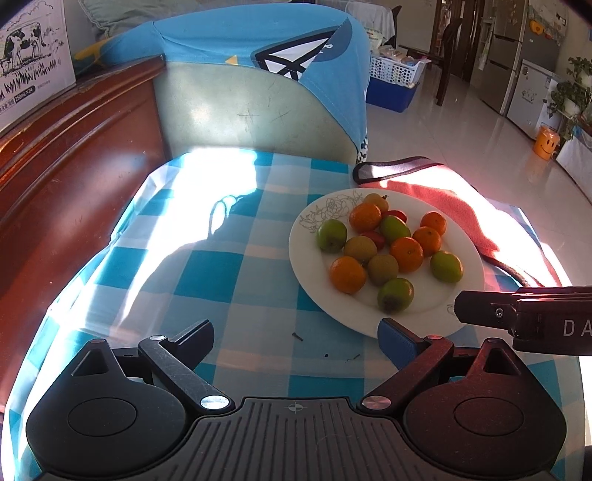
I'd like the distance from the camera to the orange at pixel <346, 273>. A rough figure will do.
0.22 m

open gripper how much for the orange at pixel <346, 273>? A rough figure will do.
0.03 m

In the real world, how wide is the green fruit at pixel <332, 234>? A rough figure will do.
0.03 m

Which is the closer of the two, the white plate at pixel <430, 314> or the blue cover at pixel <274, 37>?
the white plate

